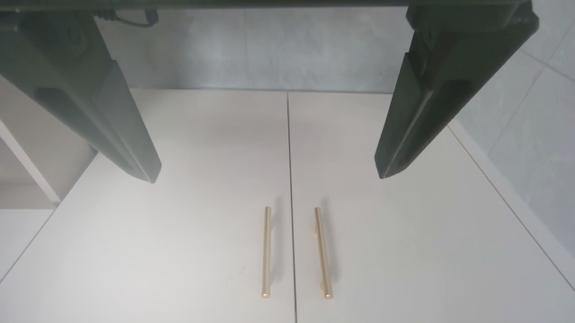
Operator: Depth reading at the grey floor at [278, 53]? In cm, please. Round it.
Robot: 84
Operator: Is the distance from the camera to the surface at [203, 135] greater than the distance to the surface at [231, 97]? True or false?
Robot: False.
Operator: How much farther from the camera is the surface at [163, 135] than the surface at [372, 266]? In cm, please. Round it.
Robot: 24
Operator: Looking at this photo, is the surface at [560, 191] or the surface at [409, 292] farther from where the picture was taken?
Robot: surface at [560, 191]
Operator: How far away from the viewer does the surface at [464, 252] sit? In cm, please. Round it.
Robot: 42
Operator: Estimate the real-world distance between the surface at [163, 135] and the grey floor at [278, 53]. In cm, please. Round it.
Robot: 40
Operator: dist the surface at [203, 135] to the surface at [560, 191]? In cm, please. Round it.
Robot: 65
